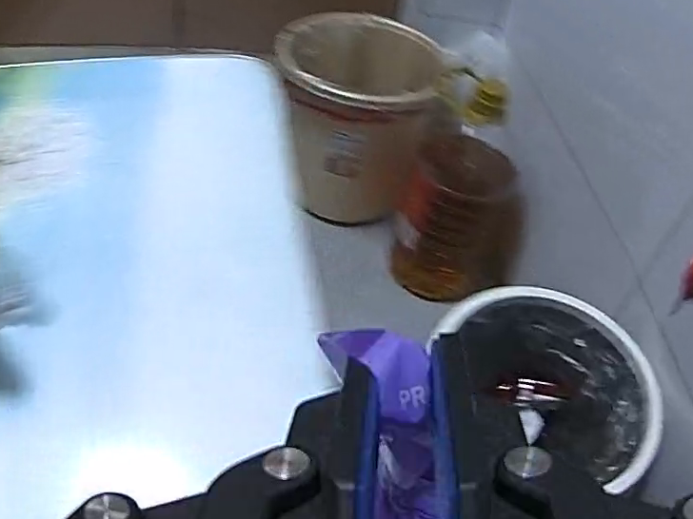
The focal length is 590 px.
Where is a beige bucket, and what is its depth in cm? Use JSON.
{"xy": [350, 135], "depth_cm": 83.9}
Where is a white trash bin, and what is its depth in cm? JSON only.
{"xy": [643, 384], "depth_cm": 54.0}
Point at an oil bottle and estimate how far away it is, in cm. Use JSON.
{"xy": [459, 213], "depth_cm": 79.4}
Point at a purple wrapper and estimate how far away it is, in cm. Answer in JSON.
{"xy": [405, 470], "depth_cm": 12.7}
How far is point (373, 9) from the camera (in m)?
1.15
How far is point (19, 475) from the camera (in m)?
0.19
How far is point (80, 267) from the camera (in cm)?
28.4
